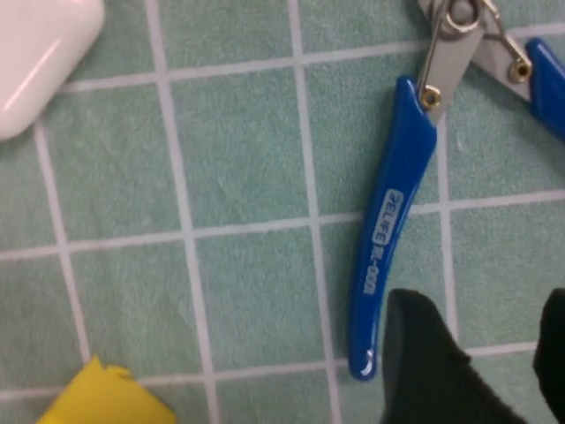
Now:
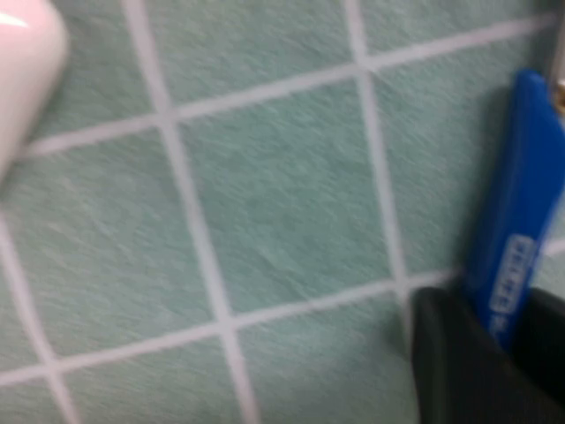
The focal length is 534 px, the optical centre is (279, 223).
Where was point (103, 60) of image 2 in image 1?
[126, 34]
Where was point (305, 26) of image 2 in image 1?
[263, 27]
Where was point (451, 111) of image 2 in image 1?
[358, 99]
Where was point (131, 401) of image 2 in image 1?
[114, 280]
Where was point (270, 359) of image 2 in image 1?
[216, 264]
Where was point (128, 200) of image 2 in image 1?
[130, 132]
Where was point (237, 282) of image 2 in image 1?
[198, 202]
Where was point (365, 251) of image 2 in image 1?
[291, 192]
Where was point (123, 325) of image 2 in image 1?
[115, 222]
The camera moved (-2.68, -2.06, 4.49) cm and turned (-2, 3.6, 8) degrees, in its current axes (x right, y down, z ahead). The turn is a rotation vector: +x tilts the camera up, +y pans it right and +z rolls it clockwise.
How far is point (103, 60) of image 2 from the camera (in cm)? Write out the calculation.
Same point in image 1: (126, 34)
Lens distortion: small
With the camera's turn undone = (126, 34) rotated by (2, -3.6, -8) degrees = (60, 35)
Shift in x = 60 - 103 = -43 px
Pixels from centre = 60 - 279 = -219 px
Depth = (focal length * move right - pixels from centre * move ahead) / shift = (534 * (-2.68) - (-219) * 4.49) / (-43) = (-1431.12 - (-983.31)) / (-43) = -447.81 / (-43) = 10.4 cm
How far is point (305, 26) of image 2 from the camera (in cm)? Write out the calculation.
Same point in image 1: (263, 27)
Lens distortion: small
With the camera's turn undone = (263, 27) rotated by (2, -3.6, -8) degrees = (200, 11)
Shift in x = 200 - 305 = -105 px
Pixels from centre = 200 - 279 = -79 px
Depth = (focal length * move right - pixels from centre * move ahead) / shift = (534 * (-2.68) - (-79) * 4.49) / (-105) = (-1431.12 - (-354.71)) / (-105) = -1076.41 / (-105) = 10.3 cm
